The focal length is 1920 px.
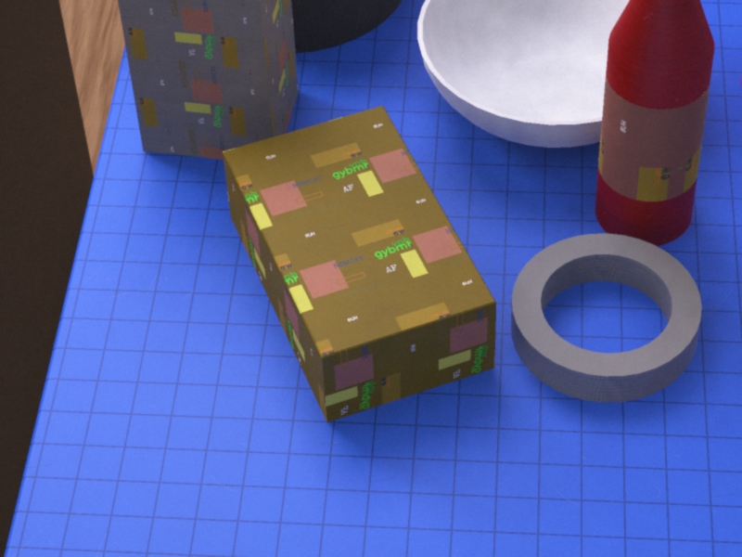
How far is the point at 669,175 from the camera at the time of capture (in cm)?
113.2

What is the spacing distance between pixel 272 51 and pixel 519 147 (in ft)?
0.575

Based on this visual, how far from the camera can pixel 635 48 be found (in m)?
1.072

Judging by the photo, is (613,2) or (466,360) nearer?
(466,360)

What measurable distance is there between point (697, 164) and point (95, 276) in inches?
14.57

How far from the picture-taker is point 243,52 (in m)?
1.164

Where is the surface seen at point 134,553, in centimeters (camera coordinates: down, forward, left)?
(14.9, 104.0, 12.8)

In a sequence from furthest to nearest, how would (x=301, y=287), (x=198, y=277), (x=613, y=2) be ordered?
(x=613, y=2)
(x=198, y=277)
(x=301, y=287)

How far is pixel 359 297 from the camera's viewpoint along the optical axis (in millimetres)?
1078

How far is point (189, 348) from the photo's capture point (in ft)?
3.721

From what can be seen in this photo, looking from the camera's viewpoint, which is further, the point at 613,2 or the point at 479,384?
the point at 613,2

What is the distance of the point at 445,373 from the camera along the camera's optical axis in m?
1.102

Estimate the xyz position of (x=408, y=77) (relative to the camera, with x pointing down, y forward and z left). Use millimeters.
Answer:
(-134, 1285, -25)

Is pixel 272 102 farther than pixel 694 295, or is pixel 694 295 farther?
pixel 272 102

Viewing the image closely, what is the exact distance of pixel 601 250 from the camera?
45.02 inches

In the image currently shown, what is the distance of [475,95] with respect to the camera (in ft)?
4.133

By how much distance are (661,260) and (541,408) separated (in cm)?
12.0

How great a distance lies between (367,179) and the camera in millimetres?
1139

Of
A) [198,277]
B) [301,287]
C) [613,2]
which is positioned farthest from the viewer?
[613,2]

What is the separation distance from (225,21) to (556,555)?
0.373 metres

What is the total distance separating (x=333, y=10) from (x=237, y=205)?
0.615 ft

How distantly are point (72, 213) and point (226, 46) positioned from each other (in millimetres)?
1211

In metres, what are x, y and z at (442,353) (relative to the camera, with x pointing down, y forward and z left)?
(0.042, 1.088, -0.041)
